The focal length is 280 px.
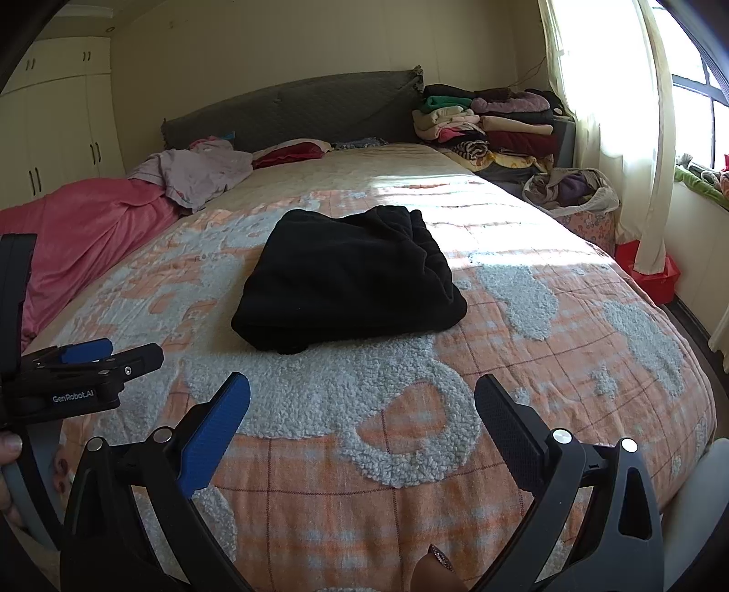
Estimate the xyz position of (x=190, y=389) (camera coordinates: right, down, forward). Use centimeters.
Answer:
(-14.9, 7.9, 20.1)

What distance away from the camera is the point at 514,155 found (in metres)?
1.350

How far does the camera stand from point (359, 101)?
1667 mm

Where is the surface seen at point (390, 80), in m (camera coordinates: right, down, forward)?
(0.210, -1.614, 1.598)

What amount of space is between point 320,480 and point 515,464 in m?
0.126

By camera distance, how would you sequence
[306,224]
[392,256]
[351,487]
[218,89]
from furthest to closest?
[218,89] > [306,224] > [392,256] > [351,487]

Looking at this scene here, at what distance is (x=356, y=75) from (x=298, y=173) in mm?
1321

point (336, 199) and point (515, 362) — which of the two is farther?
point (336, 199)

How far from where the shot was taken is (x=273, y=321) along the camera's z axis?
22.1 cm

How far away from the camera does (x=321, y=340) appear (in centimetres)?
24.0

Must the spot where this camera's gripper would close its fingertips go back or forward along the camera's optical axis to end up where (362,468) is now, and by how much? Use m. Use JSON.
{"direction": "forward", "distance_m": 0.025}

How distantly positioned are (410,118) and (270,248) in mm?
1973

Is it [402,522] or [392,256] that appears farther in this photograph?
[392,256]

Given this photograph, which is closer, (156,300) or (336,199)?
(156,300)

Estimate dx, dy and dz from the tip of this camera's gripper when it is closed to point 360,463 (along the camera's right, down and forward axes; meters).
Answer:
(-0.002, 0.068, 0.027)

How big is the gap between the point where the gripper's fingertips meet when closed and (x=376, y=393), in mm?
77

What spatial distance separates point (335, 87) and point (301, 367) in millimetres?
2141

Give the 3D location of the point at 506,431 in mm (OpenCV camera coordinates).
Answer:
(49, 45, 78)

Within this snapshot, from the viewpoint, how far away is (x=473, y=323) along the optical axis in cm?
24.0

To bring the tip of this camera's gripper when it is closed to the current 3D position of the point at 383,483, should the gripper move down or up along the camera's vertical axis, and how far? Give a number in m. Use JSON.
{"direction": "down", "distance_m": 0.077}

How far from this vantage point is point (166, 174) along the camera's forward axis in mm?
749

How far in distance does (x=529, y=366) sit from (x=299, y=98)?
2204 millimetres

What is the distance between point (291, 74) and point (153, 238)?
1885 mm

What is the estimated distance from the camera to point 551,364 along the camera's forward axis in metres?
0.194

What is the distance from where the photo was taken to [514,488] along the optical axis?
0.123 m

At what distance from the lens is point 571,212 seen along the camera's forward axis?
103.3 centimetres

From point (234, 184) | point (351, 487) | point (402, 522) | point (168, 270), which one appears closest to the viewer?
point (402, 522)
